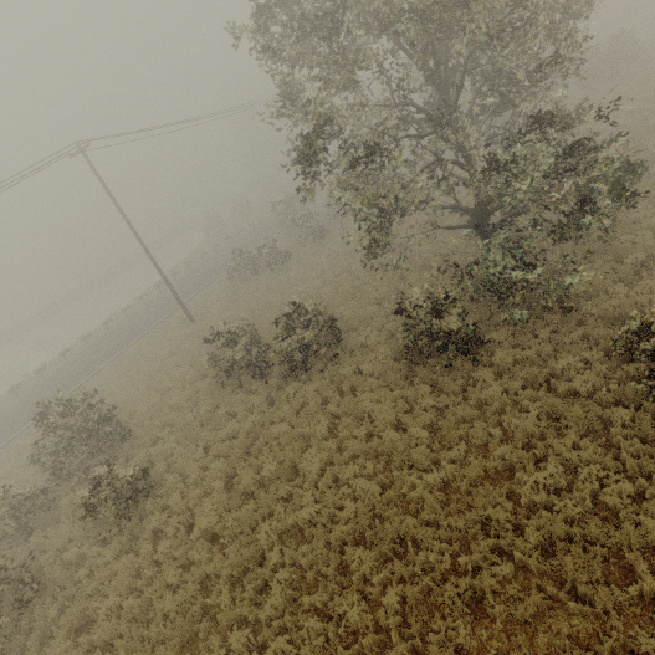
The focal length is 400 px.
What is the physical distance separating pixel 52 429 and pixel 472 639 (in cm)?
1585

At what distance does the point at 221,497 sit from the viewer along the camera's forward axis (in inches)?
473

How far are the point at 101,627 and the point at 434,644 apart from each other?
8.35 m

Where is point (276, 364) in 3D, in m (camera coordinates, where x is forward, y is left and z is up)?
(17.38, 2.23, -1.59)

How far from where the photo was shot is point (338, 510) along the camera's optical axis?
10.6 meters

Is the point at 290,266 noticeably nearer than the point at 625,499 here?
No

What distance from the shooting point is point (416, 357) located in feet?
45.0

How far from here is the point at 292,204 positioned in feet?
113

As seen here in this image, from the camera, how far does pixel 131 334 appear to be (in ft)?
98.5

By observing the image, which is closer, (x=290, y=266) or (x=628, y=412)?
(x=628, y=412)

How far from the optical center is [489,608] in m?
7.34

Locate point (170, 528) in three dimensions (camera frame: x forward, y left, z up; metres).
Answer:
(11.72, 4.54, -5.81)

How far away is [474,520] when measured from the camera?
345 inches

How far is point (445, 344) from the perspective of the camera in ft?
44.3

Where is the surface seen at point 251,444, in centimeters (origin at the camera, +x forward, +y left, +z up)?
(1423, 269, -411)

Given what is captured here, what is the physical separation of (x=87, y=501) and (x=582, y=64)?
21166mm

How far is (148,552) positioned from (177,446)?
4.45 metres

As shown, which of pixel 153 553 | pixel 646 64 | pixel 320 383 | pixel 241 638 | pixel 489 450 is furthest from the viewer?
pixel 646 64

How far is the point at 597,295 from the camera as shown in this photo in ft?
43.2

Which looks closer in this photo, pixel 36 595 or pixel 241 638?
pixel 241 638

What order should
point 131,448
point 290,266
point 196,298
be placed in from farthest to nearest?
point 196,298 → point 290,266 → point 131,448

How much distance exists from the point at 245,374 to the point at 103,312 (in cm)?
3488
